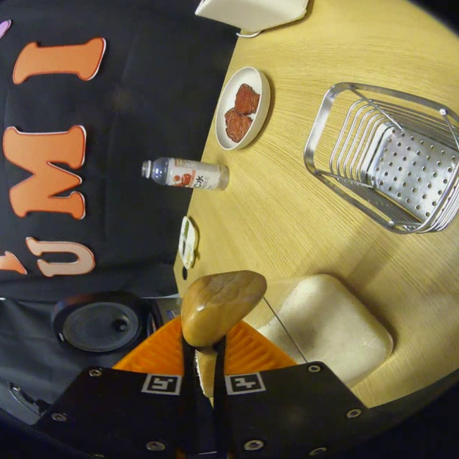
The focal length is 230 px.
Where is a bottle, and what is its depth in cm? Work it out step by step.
Position in the image: (169, 171)
Edge pixels: (142, 168), (229, 178)
Size in the image = sqrt((229 - 142)**2 + (178 - 168)**2) = 88 px
Physical size ~ 19.1 cm
Distance = focal length * physical size / size in the image = 230 * 19.1 / 88 = 49.9 cm
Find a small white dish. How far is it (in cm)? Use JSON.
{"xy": [247, 76], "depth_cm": 39.8}
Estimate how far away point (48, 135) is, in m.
0.554
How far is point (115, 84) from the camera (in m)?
0.521
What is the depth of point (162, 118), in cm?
62.8
